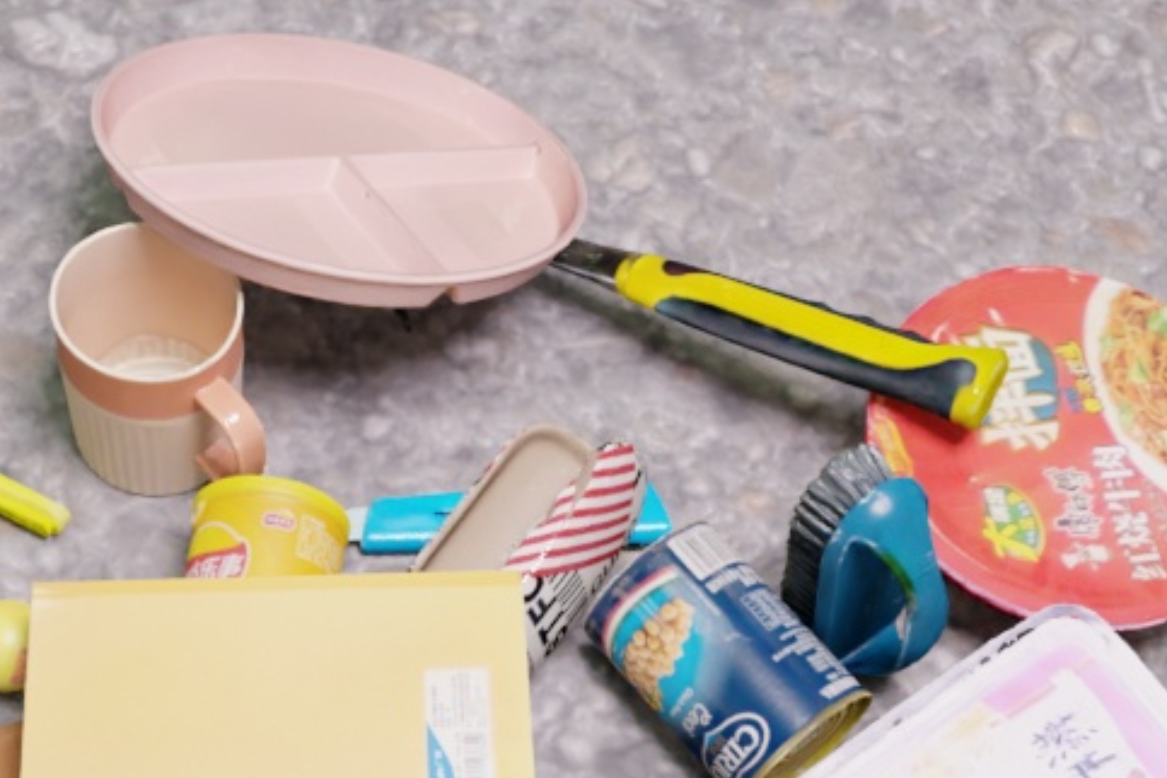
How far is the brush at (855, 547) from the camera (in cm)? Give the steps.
Edges: (864, 443), (864, 679)
Physical span parallel to the image plane ≈ 10.2 cm
Span in the image = 679 - 443 = 236 px
Focal length ≈ 2220 px
Depth = focal length · physical span / span in the image = 2220 · 10.2 / 236 = 95.9 cm
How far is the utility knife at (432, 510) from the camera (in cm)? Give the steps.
Edges: (350, 528), (671, 514)
Physical span parallel to the image plane ≈ 14.9 cm
Span in the image = √((671 - 350)² + (528 - 514)²) = 321 px
Depth = focal length · physical span / span in the image = 2220 · 14.9 / 321 = 103.0 cm
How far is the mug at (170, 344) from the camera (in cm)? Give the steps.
Edges: (139, 223), (140, 496)
Physical span parallel to the image plane ≈ 12.3 cm
Span in the image = √((140 - 139)² + (496 - 223)²) = 273 px
Depth = focal length · physical span / span in the image = 2220 · 12.3 / 273 = 100.0 cm
